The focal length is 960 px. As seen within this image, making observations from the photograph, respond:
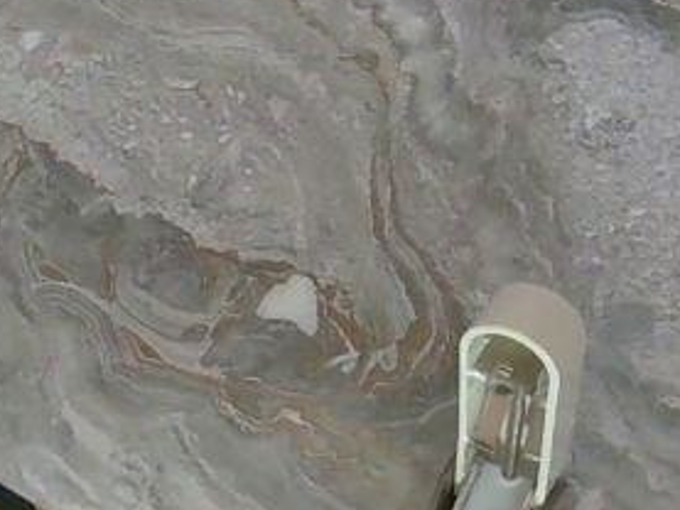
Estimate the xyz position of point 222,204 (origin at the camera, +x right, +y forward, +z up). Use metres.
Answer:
(-0.041, 0.328, 0.017)

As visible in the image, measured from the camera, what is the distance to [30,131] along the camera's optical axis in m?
0.371

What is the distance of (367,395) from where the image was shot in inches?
11.17

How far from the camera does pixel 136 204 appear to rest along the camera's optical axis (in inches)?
13.35

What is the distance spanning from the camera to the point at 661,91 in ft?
0.988

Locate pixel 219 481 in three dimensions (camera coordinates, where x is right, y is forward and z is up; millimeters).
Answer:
(-36, 284, -68)

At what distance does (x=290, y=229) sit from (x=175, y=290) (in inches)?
1.72

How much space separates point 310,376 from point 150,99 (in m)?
0.132

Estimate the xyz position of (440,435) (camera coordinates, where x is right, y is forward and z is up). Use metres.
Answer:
(0.027, 0.273, -0.051)

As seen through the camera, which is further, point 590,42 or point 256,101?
point 256,101

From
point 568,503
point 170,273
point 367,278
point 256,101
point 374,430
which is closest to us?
point 568,503

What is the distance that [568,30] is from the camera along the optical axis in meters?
0.320

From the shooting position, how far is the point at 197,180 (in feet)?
1.102

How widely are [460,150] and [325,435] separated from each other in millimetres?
99

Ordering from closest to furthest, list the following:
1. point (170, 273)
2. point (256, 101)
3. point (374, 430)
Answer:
point (374, 430) < point (170, 273) < point (256, 101)

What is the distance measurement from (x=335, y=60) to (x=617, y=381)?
0.147m

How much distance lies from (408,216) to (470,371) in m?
0.097

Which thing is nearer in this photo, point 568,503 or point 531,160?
point 568,503

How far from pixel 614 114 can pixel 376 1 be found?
0.094m

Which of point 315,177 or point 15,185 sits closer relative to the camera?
point 315,177

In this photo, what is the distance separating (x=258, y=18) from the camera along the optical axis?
361mm

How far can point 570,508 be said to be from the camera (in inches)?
10.04

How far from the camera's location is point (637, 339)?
10.65 inches
